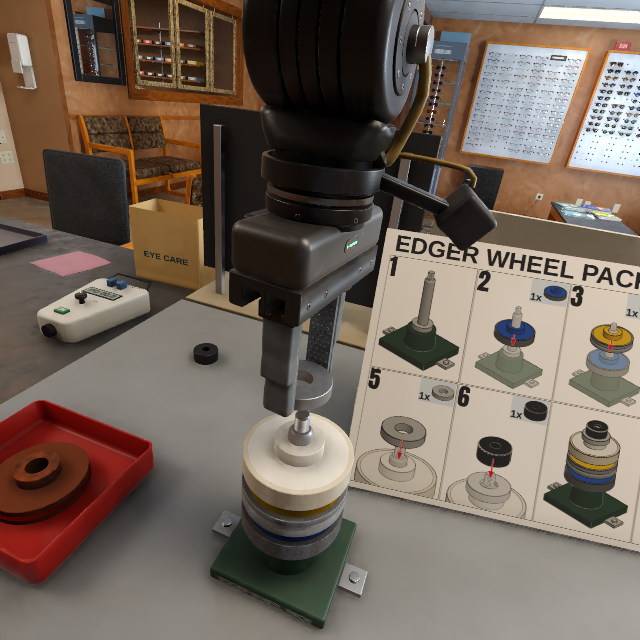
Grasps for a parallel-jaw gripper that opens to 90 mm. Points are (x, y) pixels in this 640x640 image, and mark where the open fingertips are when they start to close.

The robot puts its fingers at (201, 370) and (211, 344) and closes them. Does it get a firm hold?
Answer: Yes

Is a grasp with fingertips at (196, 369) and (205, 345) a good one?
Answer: Yes

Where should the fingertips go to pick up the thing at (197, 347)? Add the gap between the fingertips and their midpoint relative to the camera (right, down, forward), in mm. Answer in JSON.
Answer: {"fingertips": [[186, 357], [224, 356]], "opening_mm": 59, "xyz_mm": [-184, 60, 667]}

